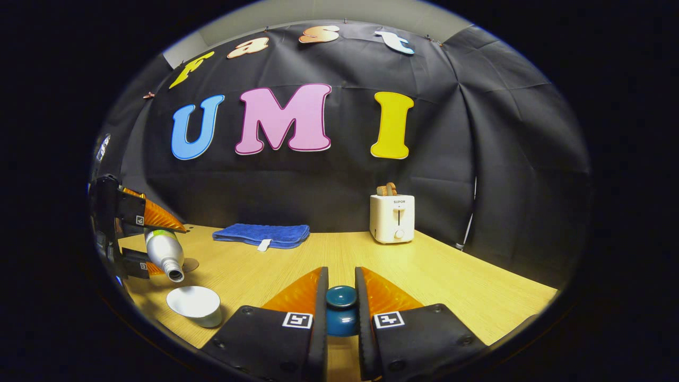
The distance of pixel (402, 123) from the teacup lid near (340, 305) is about 66.7 centimeters.
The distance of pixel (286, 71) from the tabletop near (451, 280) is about 91.1 centimeters.
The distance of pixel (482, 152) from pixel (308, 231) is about 75.8 centimeters.
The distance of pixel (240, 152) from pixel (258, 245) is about 40.1 centimeters.
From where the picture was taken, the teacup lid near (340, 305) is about 8.5 centimeters away.
